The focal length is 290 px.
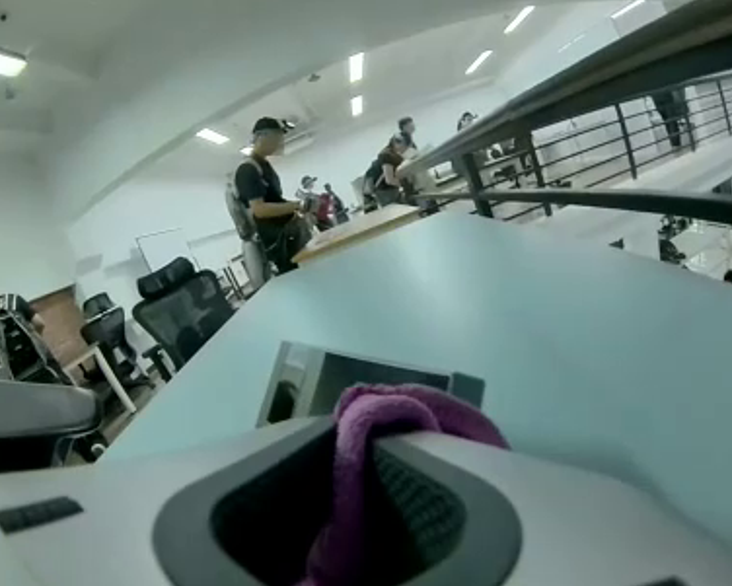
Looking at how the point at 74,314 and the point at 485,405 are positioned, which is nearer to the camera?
the point at 485,405

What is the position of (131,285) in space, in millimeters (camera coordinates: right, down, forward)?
(-3284, -65, 3410)

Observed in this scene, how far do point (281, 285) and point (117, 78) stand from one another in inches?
121.87

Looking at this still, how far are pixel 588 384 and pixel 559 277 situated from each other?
199 millimetres

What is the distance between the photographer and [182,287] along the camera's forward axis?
153.1cm

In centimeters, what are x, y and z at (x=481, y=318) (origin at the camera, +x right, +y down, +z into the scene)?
(14.1, 3.2, 34.8)

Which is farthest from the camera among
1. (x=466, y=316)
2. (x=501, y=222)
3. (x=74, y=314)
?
(x=74, y=314)

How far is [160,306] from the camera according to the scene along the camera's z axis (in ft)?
4.70

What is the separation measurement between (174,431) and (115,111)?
135.56 inches

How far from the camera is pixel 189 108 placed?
2.11 m

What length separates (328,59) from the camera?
6.658ft

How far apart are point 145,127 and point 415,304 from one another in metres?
3.21

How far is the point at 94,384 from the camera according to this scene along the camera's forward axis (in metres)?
2.56

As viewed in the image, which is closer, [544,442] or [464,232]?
[544,442]

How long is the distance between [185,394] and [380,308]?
1.204 feet

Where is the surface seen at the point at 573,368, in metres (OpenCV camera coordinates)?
(0.172, 0.064, 0.217)

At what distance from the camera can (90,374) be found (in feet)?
8.24

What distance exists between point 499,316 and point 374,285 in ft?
1.06

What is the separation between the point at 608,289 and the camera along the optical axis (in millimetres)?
282

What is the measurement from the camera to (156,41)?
176.9 cm

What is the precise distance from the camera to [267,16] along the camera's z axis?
5.882 feet

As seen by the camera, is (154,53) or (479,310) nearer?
(479,310)

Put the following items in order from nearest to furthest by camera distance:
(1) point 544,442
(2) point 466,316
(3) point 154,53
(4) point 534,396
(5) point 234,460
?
(5) point 234,460 < (1) point 544,442 < (4) point 534,396 < (2) point 466,316 < (3) point 154,53
